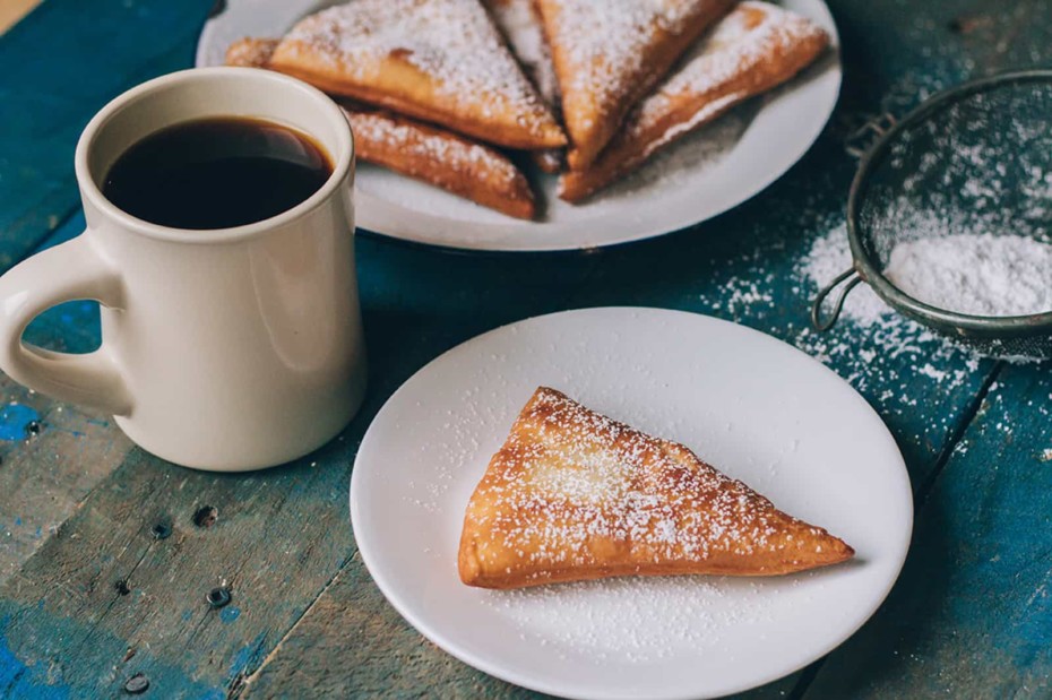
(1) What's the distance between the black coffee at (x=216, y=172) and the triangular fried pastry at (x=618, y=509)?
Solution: About 16.5 centimeters
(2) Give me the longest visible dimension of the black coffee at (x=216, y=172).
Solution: About 7.2 centimeters
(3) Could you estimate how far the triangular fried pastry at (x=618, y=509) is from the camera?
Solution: About 50.2 centimeters
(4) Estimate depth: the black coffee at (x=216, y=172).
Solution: About 53.2 centimeters
